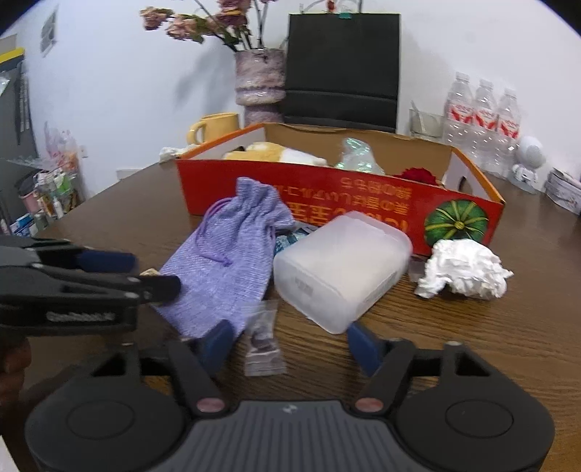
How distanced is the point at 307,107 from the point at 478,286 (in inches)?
20.82

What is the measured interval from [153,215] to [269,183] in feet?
0.573

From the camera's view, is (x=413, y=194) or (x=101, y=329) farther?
(x=413, y=194)

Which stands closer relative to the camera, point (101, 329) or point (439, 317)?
point (101, 329)

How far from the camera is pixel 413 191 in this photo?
199mm

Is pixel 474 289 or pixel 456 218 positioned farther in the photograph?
pixel 456 218

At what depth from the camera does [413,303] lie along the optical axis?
0.624 feet

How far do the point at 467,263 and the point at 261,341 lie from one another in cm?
15.5

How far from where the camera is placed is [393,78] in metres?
0.419

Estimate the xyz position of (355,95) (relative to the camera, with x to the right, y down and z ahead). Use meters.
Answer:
(0.135, -0.348, 0.477)

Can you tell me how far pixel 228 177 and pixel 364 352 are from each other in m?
0.210

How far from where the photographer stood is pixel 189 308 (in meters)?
0.182

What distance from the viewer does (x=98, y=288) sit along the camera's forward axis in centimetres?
10.7

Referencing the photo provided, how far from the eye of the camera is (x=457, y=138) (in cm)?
48.8

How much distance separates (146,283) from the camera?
14.7 centimetres

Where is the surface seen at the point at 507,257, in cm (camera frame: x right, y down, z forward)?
(24.5, -0.5, 23.4)

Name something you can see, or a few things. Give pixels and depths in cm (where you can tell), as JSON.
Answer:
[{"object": "purple drawstring pouch", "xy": [232, 254], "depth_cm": 20.5}, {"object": "small clear packet", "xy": [263, 341]}, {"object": "crumpled white tissue", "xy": [464, 271], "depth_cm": 16.5}, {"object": "frosted plastic container", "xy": [341, 264], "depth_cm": 17.1}, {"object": "red cardboard box", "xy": [326, 196], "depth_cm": 23.2}]

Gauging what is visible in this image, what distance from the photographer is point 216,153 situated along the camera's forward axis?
1.072ft
